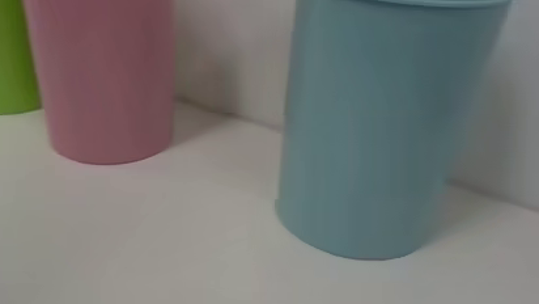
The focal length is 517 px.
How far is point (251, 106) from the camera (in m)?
0.666
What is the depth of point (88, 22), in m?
0.481
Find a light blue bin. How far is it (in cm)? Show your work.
Position in the image: (397, 106)
Edges: (285, 99), (468, 118)
Size in the image = √((468 − 285)² + (118 − 99)²) = 184 px
Real size ≈ 14.3 cm
Distance from the camera = focal length × real size / size in the image = 517 × 14.3 / 184 = 40.2 cm
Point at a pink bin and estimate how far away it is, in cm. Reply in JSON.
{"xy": [100, 41], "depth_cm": 49.4}
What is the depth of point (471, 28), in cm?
33.6
